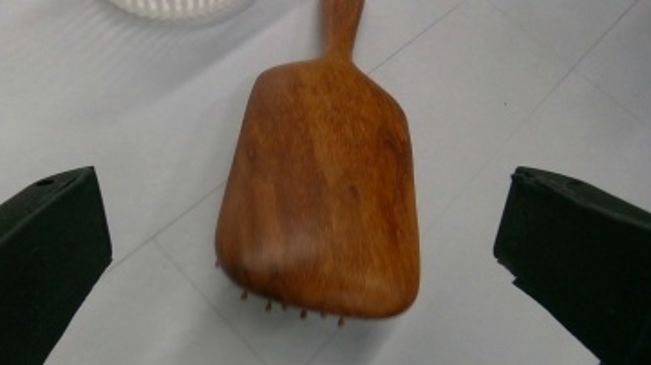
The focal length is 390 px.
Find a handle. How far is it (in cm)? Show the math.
Position in the image: (337, 38)
Edges: (326, 30), (357, 30)
Size in pixels = 357 − 326 = 31 px
Physical size ≈ 1.9 cm
Depth = focal length × physical size / size in pixels = 390 × 1.9 / 31 = 23.9 cm
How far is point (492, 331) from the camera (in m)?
0.199
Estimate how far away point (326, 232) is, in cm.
14.6
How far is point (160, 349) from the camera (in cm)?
17.1
